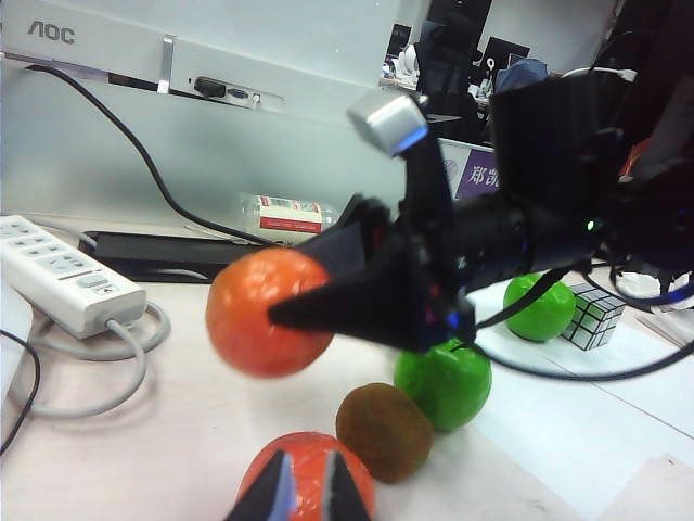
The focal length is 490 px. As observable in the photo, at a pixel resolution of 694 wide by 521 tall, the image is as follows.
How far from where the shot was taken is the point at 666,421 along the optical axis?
50.9 cm

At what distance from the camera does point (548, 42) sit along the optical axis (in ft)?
16.93

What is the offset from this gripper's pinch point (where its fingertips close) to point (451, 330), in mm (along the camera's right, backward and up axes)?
(58, -155, 3)

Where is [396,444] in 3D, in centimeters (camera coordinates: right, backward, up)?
(2.7, -33.3, -12.3)

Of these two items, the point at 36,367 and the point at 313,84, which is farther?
the point at 313,84

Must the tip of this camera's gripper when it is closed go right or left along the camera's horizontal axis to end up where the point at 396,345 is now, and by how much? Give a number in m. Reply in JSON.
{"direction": "right", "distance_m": 0.030}

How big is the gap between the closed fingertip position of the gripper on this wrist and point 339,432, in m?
0.27

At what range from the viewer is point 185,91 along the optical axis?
729 mm

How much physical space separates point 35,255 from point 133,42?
41.1cm

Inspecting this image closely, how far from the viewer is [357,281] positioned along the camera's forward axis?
0.26 m

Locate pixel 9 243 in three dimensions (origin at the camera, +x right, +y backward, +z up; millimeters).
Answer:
(-312, -444, 16)

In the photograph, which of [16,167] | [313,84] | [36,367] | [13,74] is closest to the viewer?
[36,367]

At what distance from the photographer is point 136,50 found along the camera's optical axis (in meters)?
0.71

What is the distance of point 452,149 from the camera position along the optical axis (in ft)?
2.39

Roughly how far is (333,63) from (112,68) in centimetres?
32.2

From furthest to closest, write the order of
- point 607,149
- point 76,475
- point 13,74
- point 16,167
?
point 16,167
point 13,74
point 76,475
point 607,149

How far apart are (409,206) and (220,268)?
0.33 metres

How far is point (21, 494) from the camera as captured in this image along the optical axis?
0.28 m

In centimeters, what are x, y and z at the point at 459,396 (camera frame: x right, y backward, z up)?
(7.9, -38.0, -10.4)

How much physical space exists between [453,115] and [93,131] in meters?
1.91

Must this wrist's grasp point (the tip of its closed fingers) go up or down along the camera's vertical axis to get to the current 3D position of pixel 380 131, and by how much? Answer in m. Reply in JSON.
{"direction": "up", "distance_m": 0.105}

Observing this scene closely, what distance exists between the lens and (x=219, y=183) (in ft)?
2.10

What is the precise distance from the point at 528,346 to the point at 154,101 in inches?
20.41

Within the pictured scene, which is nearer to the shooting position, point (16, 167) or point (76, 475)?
point (76, 475)

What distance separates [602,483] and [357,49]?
645 millimetres

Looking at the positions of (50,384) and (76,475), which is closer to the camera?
(76,475)

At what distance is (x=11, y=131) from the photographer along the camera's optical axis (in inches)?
21.08
